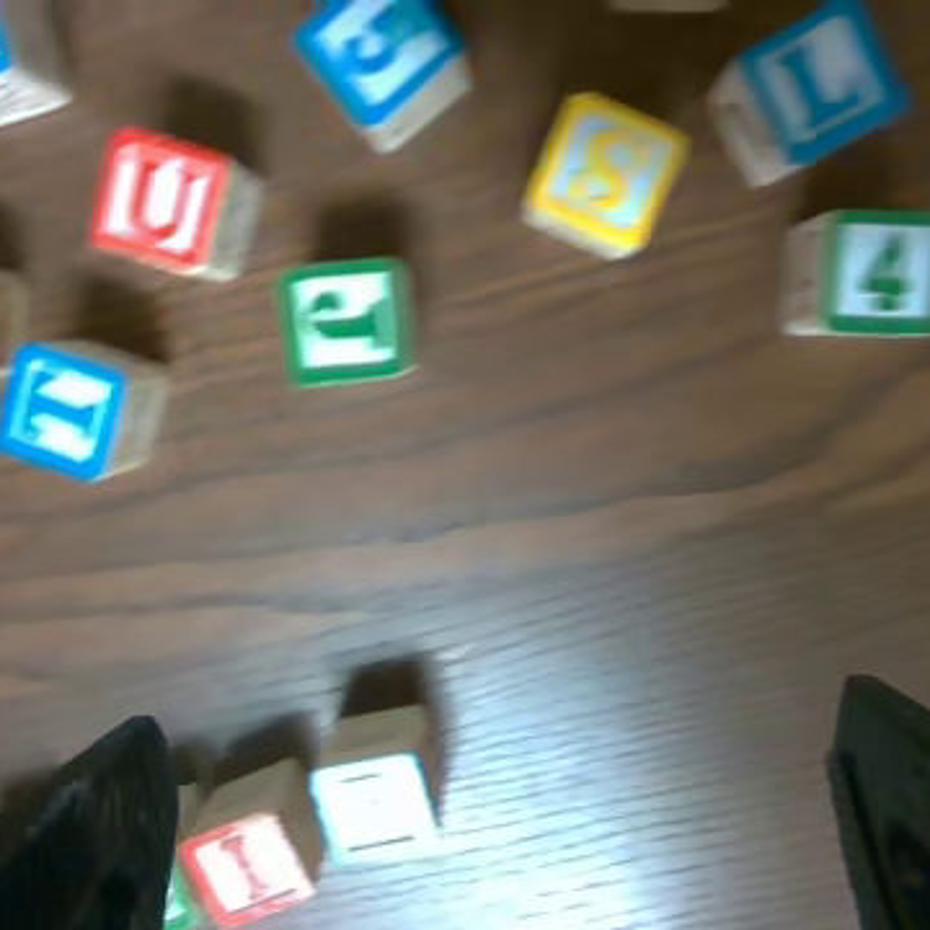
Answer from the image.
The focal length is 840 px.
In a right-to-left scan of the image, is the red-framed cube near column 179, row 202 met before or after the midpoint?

After.

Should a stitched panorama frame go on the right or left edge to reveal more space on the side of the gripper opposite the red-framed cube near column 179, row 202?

Right.

